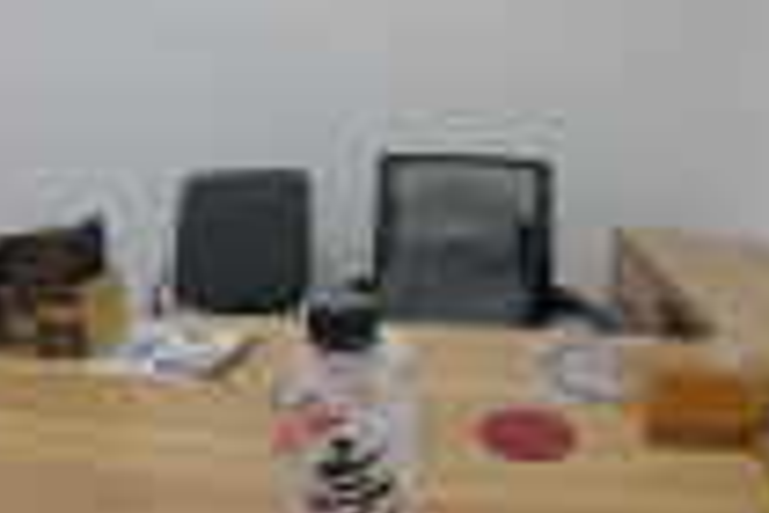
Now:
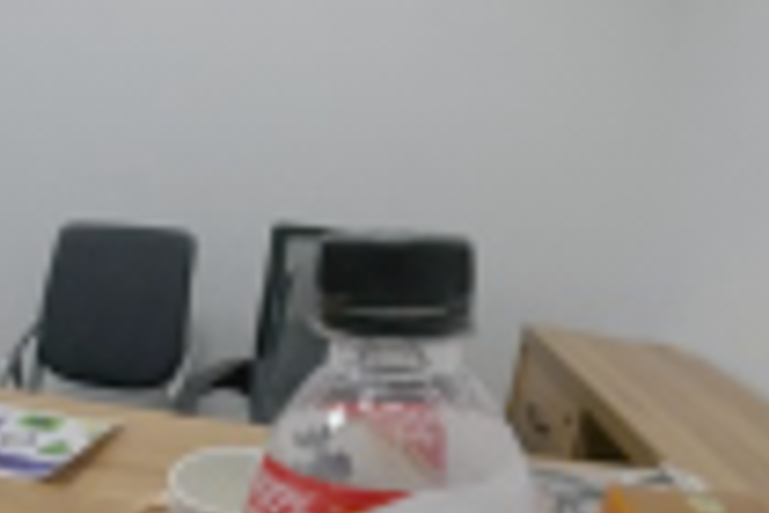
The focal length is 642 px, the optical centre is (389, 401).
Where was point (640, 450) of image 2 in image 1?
[703, 327]
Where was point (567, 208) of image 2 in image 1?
[650, 115]
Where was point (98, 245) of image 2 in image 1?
[219, 190]
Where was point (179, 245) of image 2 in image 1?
[294, 182]
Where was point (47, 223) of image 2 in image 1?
[170, 177]
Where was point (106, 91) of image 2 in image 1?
[204, 53]
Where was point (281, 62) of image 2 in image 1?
[364, 7]
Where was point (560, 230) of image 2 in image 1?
[645, 136]
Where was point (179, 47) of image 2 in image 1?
[266, 5]
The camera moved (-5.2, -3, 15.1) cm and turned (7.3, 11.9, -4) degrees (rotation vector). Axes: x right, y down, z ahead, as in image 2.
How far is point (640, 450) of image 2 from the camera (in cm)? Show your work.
In image 1: (703, 327)
Lens distortion: too large to triangulate
Depth ≈ 81.9 cm
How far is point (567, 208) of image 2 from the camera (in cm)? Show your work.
In image 1: (650, 115)
Lens distortion: too large to triangulate
Depth ≈ 170.2 cm
